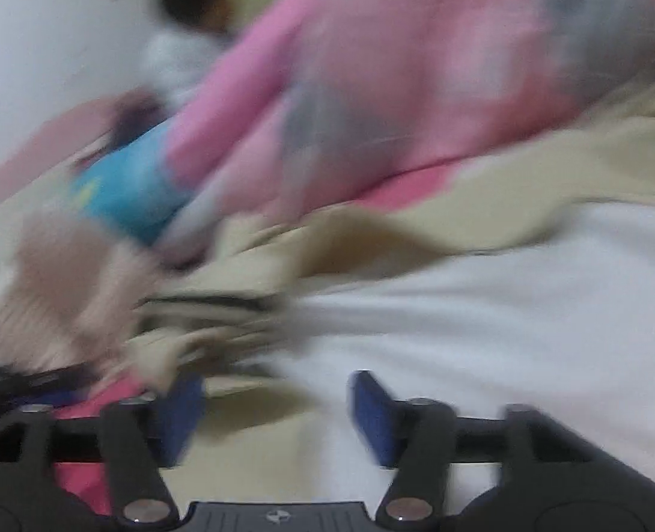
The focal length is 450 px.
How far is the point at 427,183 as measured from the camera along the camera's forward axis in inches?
17.30

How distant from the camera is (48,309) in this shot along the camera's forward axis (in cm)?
47.0

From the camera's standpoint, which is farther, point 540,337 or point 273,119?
point 273,119

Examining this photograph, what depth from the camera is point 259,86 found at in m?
0.583

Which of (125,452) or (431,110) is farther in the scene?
(431,110)

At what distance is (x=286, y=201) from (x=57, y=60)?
1453mm

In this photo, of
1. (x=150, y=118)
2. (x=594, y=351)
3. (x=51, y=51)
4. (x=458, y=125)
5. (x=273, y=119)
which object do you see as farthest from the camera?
(x=51, y=51)

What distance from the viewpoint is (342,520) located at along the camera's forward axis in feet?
0.188

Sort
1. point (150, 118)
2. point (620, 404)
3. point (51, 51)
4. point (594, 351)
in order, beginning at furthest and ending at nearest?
1. point (51, 51)
2. point (150, 118)
3. point (594, 351)
4. point (620, 404)

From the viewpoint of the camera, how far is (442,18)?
0.420 meters

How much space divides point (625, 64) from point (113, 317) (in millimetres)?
626

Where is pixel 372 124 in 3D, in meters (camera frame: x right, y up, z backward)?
(0.050, 0.149, -0.460)

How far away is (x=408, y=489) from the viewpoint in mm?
65

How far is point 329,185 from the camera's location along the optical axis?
1.610 ft

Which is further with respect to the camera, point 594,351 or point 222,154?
point 222,154

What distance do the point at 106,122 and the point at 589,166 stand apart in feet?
5.189

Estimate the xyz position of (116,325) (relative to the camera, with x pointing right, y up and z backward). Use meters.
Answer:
(-0.274, -0.077, -0.539)

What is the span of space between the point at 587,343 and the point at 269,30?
0.579m

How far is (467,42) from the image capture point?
15.71 inches

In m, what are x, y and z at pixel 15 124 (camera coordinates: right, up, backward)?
(-1.012, 0.482, -1.173)

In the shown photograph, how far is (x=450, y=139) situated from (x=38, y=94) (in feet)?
4.858

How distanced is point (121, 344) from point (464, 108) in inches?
19.41

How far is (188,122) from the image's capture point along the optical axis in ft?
2.011
